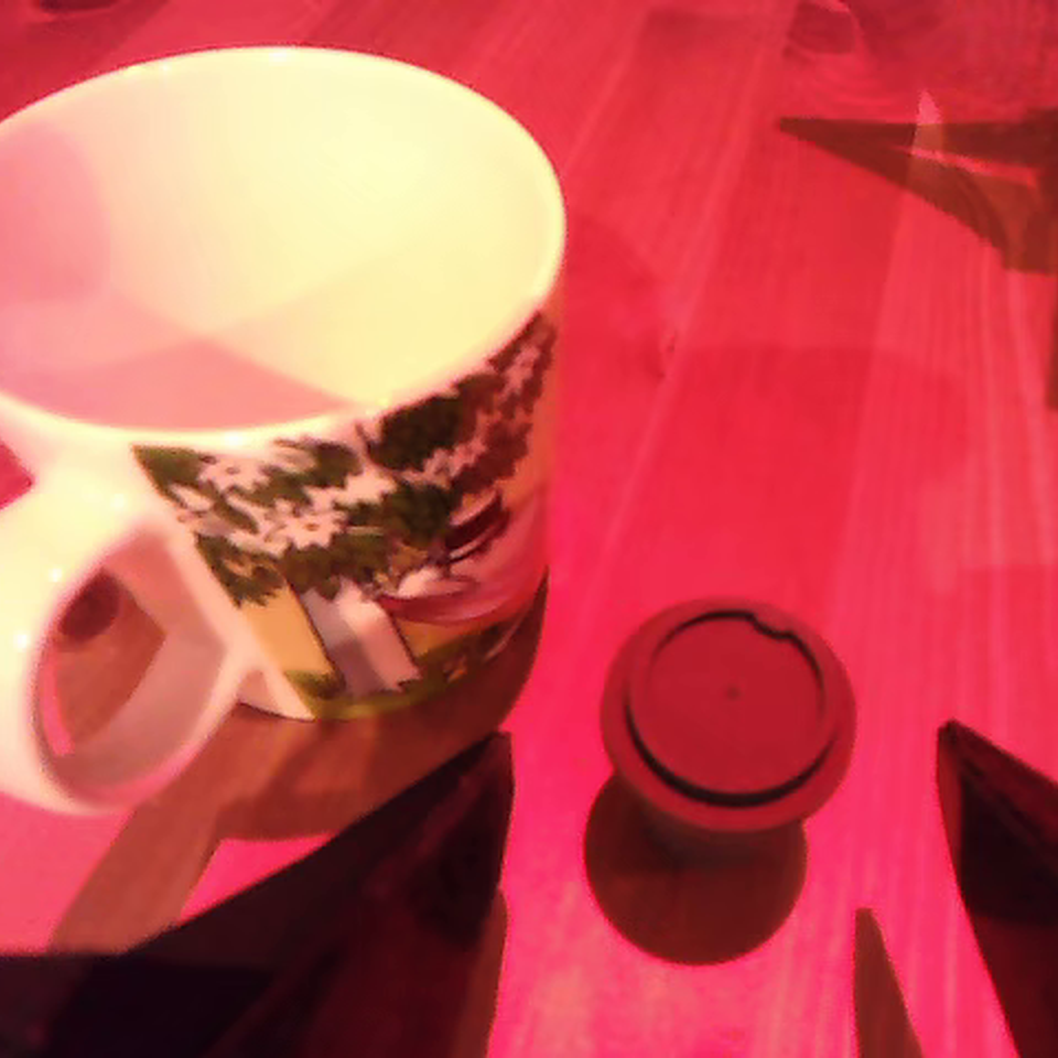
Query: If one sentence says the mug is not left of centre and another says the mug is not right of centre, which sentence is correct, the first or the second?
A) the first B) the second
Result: B
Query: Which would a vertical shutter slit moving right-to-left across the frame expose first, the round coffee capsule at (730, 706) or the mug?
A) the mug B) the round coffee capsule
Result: B
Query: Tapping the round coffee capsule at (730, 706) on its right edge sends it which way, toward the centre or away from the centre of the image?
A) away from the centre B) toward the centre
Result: B
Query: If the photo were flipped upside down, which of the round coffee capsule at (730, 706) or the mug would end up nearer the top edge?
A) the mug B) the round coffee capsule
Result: B
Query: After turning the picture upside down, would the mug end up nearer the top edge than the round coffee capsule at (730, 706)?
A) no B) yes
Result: A
